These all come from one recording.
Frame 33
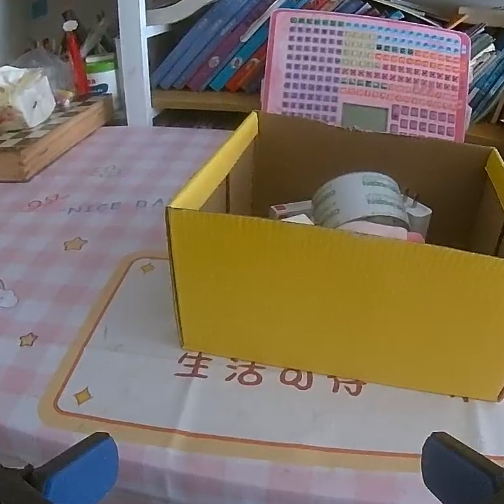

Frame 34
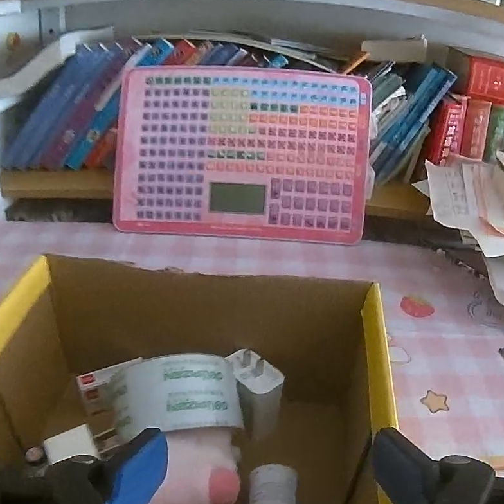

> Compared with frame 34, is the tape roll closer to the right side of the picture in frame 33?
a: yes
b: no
a
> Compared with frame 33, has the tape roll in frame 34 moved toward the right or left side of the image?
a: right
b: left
b
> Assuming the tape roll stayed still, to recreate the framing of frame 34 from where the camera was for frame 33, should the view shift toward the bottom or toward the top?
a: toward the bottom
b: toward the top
b
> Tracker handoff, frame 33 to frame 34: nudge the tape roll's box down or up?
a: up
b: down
b
